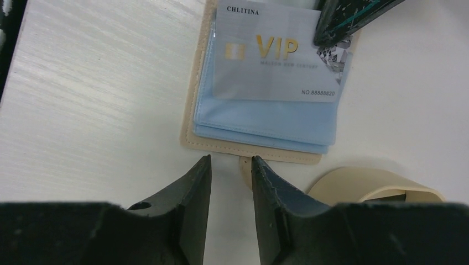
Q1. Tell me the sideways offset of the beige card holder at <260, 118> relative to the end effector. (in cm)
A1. Approximately 1.8 centimetres to the right.

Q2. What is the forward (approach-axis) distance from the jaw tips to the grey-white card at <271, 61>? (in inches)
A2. Approx. 1.6 inches.

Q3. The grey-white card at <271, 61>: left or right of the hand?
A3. Right, no doubt.

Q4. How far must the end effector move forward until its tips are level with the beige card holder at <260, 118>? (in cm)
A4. Looks like 1.8 centimetres.

